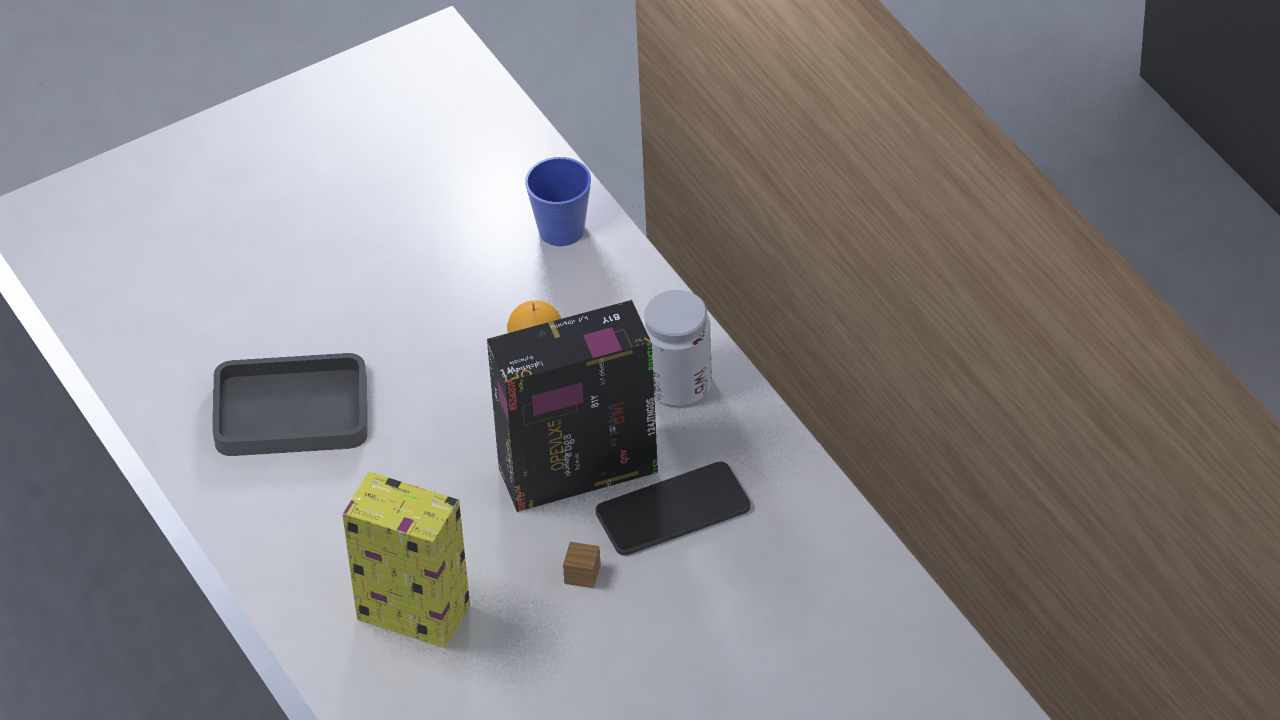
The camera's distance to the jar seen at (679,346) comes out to 4.23 metres.
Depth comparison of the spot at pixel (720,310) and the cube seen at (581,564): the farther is the spot at pixel (720,310).
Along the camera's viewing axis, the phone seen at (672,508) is 4.20 metres out.
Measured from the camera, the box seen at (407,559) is 4.01 metres away.
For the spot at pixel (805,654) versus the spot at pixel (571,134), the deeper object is the spot at pixel (571,134).
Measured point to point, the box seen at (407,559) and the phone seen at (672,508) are 0.33 metres apart.
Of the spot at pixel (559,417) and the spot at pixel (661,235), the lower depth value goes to the spot at pixel (559,417).
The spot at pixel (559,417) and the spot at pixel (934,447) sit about 0.68 metres from each other.
